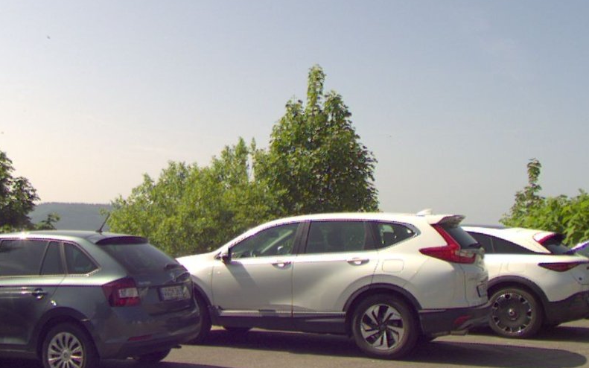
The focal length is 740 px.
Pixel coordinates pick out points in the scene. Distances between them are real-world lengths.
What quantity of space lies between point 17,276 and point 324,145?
10359 mm

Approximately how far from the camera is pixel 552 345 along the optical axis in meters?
9.78

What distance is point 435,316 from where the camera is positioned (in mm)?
8475

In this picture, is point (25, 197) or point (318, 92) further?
point (25, 197)

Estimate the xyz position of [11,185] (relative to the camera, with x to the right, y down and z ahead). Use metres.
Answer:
(-7.82, 0.01, 19.58)

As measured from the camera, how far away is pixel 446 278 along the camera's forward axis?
853 centimetres

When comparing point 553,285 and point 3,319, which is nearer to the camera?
point 3,319

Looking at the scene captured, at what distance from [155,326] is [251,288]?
2.66m

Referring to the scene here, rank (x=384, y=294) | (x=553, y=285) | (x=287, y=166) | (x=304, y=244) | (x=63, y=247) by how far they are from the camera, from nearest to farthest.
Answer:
(x=63, y=247)
(x=384, y=294)
(x=304, y=244)
(x=553, y=285)
(x=287, y=166)

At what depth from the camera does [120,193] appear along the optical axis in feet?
51.6

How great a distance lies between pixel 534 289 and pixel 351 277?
3076 mm

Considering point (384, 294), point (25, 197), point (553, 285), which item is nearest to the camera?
point (384, 294)

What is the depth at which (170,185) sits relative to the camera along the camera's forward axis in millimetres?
17255

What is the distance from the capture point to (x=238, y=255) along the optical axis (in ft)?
31.0

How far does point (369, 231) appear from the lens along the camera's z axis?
9006 mm

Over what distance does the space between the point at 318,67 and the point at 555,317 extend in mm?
9063

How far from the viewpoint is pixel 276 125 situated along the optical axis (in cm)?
1783

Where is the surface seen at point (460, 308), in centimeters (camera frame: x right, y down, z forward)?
(175, 131, 846)

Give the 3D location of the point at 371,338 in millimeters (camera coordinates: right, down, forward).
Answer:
(836, 1693, 8628)

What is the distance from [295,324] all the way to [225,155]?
995 cm

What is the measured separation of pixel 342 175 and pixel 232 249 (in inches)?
292

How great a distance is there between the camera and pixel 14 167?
20818 millimetres

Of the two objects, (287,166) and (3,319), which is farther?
(287,166)
